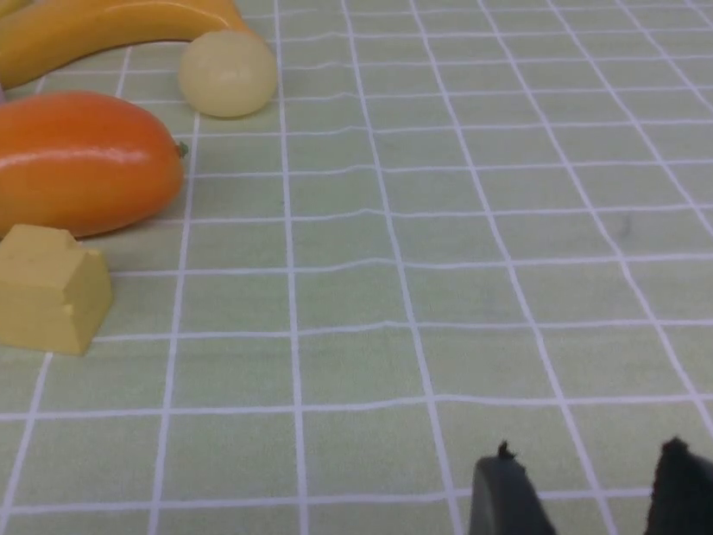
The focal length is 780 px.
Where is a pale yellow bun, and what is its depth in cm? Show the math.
Location: (228, 73)
Edge pixels: (178, 73), (277, 73)
Size in the image = 277 − 178 = 99 px
True size ≈ 5.5 cm
Distance = focal length × true size ÷ size in the image = 780 × 5.5 ÷ 99 = 43.3 cm
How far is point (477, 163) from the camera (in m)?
0.404
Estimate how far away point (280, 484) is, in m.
0.262
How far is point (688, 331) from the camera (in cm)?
31.2
